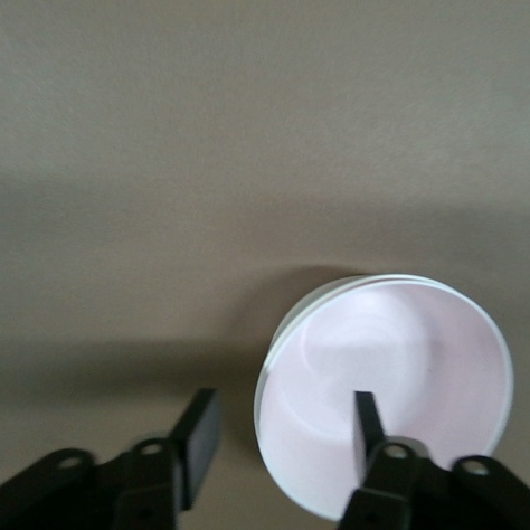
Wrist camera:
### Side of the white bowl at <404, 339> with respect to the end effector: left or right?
Right.

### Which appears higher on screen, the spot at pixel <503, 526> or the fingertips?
The fingertips.

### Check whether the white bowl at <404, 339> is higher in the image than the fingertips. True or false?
True.

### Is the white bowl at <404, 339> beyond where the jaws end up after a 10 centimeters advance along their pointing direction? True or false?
False.

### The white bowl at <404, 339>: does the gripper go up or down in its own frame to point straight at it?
Up.

